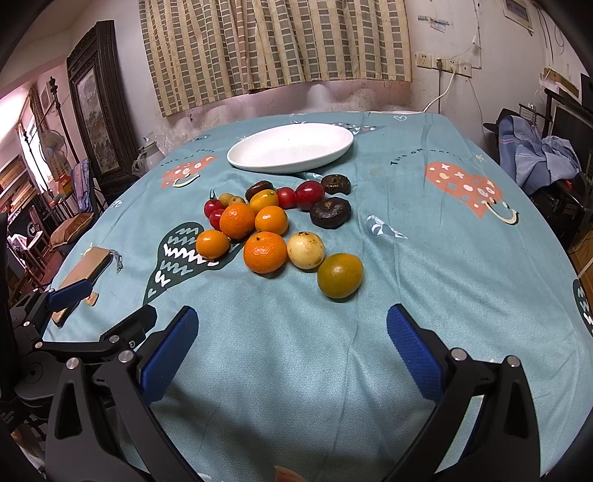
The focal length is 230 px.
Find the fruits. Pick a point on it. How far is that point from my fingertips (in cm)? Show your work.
Where the fingertips would meet: at (294, 304), depth ≈ 12.9 cm
Fruits: at (265, 252), depth ≈ 21.1 cm
Ahead = object depth − fingertip depth = 21.1 − 12.9 = 8.2 cm
Right of the fingertips ≈ -2.6 cm
Down from the fingertips ≈ -2.7 cm
Straight-line distance = √(ahead² + right² + down²) = √(8.2² + (-2.6)² + (-2.7)²) = 9.0 cm
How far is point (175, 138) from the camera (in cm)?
131.9
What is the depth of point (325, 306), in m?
0.19
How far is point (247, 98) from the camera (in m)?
1.10
